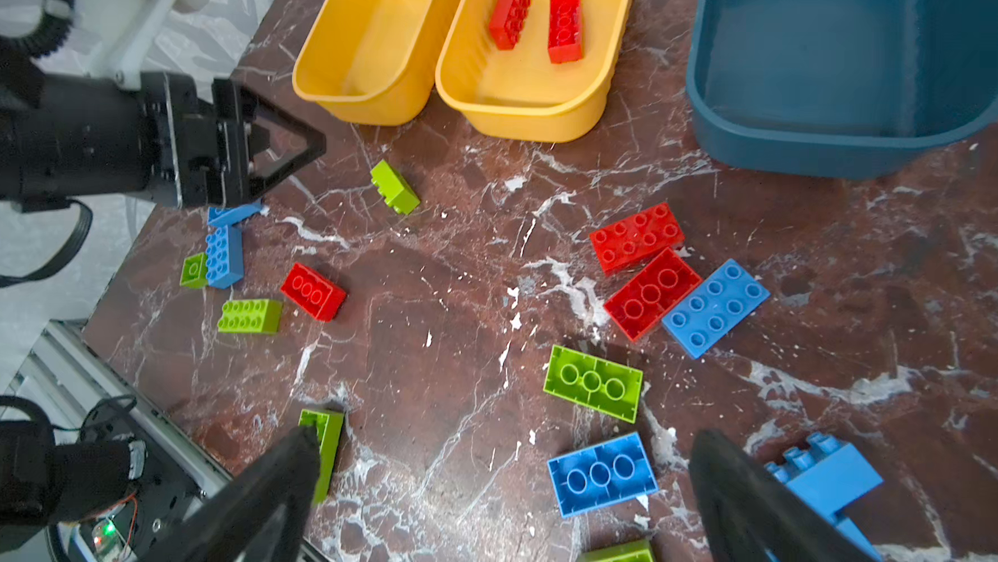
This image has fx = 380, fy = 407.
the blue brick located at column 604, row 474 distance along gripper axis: 9 cm
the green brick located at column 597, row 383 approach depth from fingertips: 13 cm
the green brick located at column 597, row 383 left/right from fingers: 7 cm right
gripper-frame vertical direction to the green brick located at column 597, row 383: down
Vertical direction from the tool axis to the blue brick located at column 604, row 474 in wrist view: down
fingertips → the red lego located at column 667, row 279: 23 cm
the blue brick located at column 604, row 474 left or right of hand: right
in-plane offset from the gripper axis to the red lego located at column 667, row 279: 13 cm right, 7 cm down
